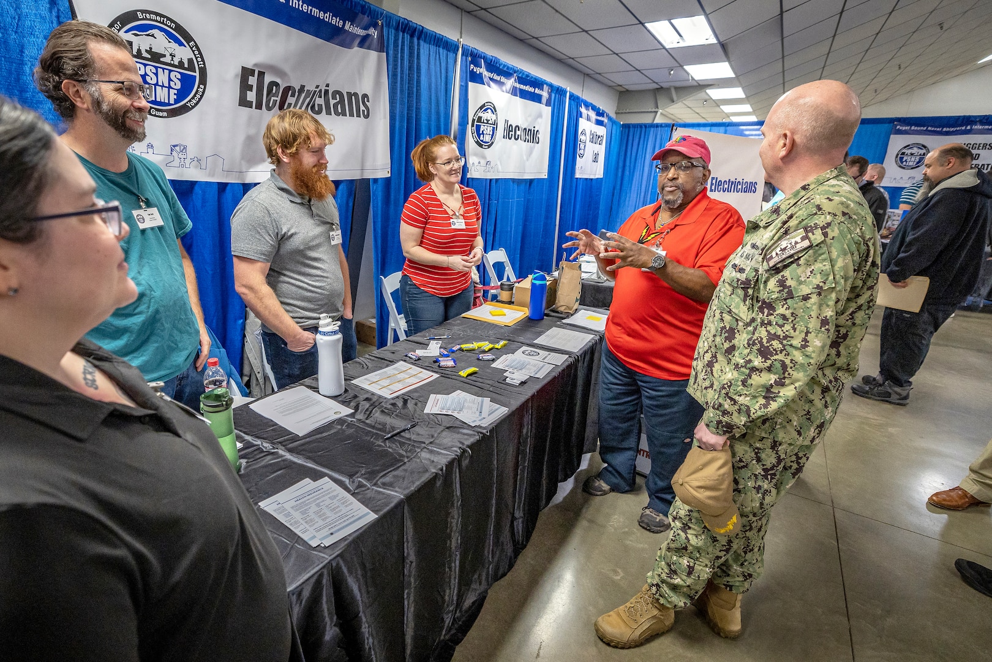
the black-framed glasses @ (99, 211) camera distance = 2.4 feet.
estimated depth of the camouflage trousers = 5.8 feet.
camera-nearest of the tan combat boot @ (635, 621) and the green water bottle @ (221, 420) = The green water bottle.
